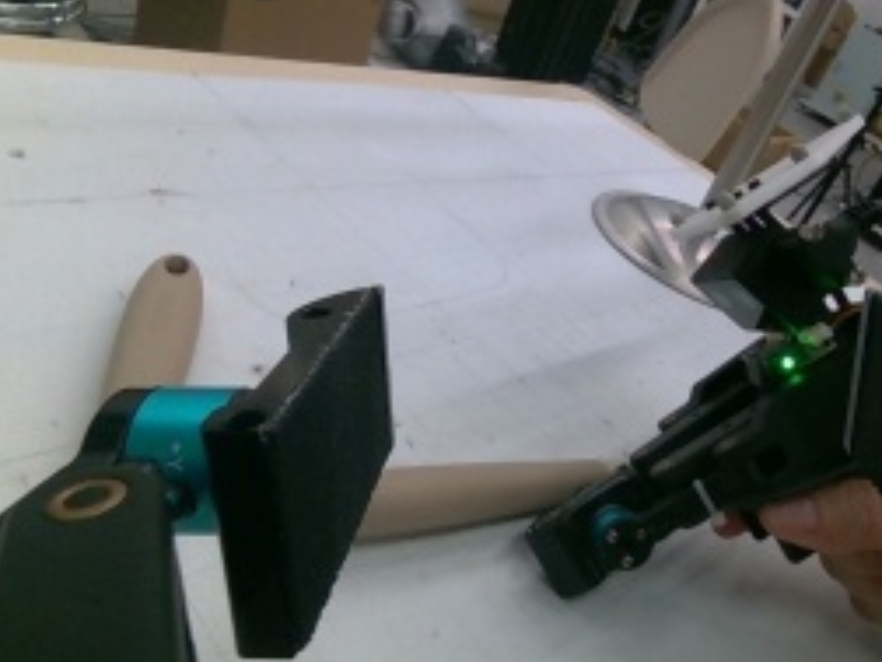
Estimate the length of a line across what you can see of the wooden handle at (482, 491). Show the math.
Physical size ≈ 1.8 cm
Endpoints: (478, 465), (487, 520)
Size in the image = √((487 − 478)² + (520 − 465)²) = 56 px
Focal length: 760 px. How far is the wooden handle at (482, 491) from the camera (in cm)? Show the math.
Depth = focal length × physical size / size in the image = 760 × 1.8 / 56 = 24.4 cm
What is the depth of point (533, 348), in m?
0.344
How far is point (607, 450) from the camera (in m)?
0.303
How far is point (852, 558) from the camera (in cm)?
24.2
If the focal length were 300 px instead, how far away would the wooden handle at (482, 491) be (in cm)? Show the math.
Depth = focal length × physical size / size in the image = 300 × 1.8 / 56 = 9.6 cm
